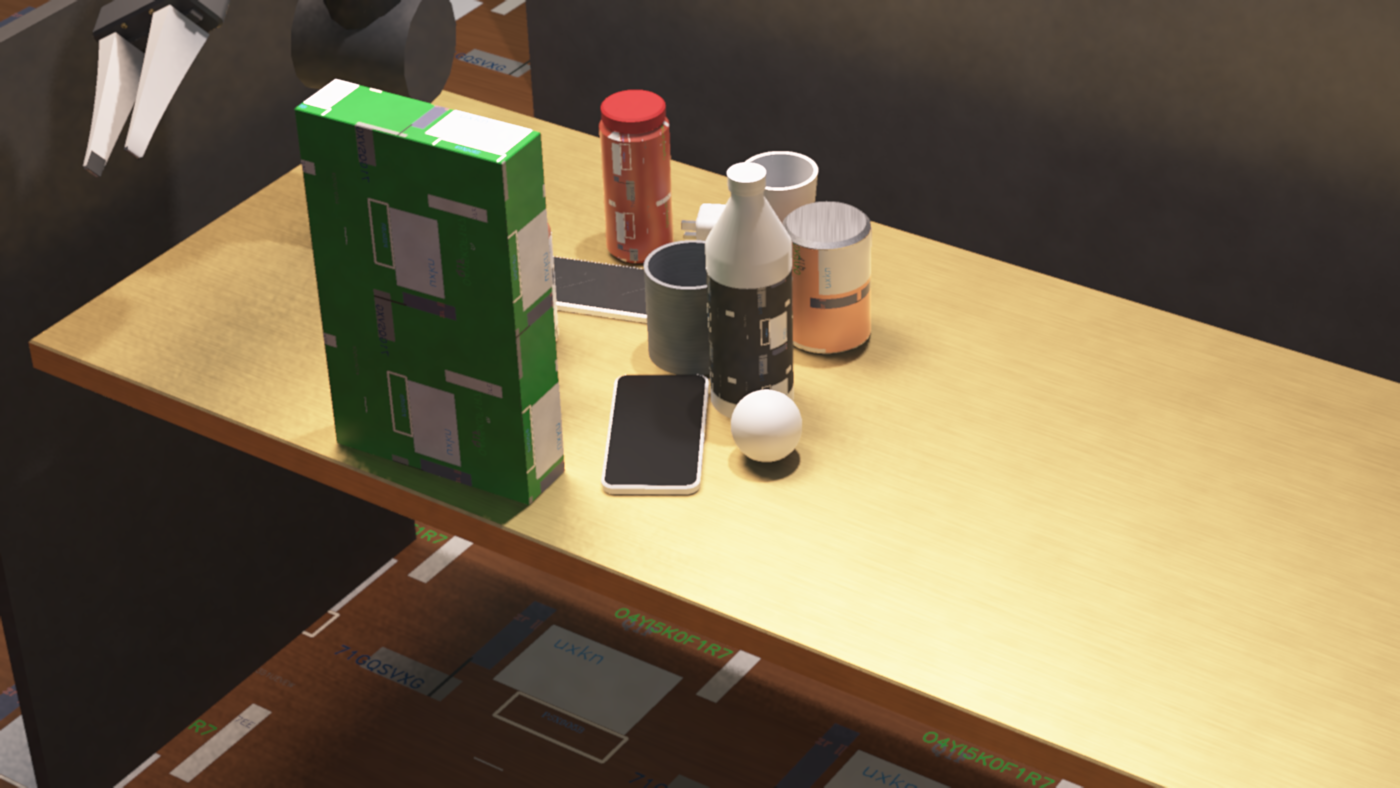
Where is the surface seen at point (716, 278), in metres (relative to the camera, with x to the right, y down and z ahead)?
(0.013, -0.091, 2.270)

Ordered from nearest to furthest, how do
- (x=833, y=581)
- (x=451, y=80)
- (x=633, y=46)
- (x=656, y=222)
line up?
(x=833, y=581)
(x=656, y=222)
(x=633, y=46)
(x=451, y=80)

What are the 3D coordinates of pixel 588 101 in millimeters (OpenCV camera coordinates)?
(-116, -304, 2979)

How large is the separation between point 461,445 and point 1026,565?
17.74 inches

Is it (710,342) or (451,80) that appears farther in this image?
(451,80)

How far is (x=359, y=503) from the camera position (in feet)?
10.197

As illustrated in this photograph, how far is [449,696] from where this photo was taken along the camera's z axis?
117.87 inches

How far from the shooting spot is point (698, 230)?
2.515m

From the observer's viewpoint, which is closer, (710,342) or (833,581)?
(833,581)

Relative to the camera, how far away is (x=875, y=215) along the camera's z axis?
9.287ft

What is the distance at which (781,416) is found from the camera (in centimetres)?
225.2

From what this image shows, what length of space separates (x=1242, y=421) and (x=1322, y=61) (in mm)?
353

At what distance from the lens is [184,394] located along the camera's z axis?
94.17 inches

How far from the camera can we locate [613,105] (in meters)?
2.480

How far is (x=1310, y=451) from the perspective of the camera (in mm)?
2273

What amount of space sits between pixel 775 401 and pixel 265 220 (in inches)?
23.99

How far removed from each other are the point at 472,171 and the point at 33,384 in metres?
0.702
